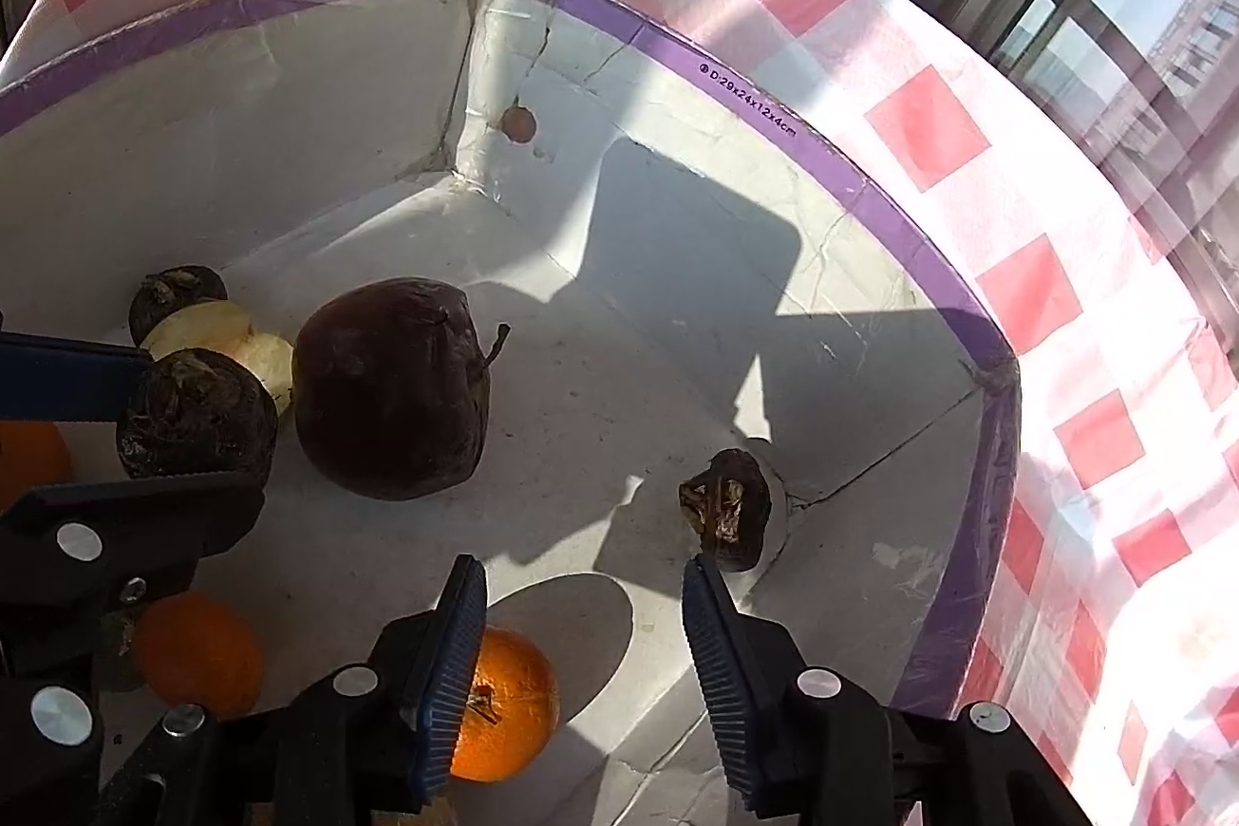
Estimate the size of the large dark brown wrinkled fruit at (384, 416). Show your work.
Real span ≈ 6.2 cm
Edge pixels: (367, 496), (414, 278)
Span in pixels = √((414 - 367)² + (496 - 278)²) = 223 px
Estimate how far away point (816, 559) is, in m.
0.18
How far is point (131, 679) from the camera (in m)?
0.13
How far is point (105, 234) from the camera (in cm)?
15.0
